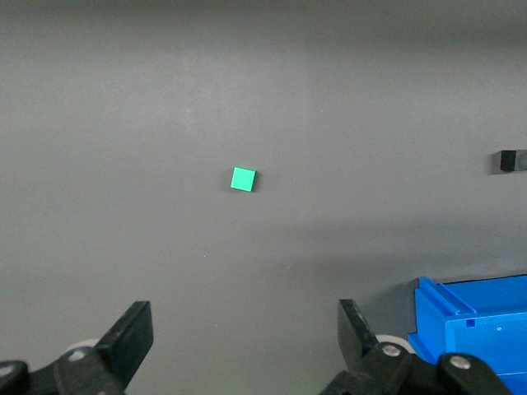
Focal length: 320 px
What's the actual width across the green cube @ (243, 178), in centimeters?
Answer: About 3.9 cm.
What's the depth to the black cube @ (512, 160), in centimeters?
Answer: About 53.4 cm.
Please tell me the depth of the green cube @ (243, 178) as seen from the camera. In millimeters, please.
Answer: About 544 mm.
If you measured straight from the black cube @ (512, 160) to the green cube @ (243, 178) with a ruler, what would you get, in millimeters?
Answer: About 456 mm.
